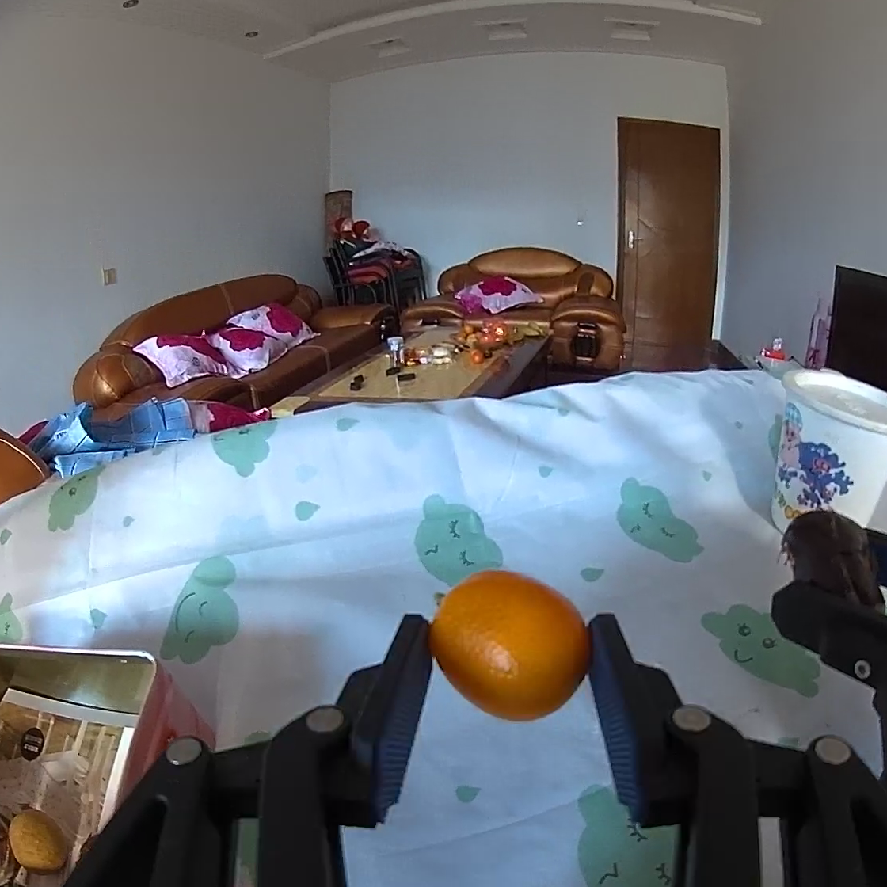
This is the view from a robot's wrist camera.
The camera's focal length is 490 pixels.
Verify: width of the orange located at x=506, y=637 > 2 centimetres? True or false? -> true
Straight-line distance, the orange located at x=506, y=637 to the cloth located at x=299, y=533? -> 18.8 centimetres
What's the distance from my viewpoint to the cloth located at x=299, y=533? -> 25.2 centimetres
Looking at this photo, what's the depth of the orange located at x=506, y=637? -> 10.4 centimetres
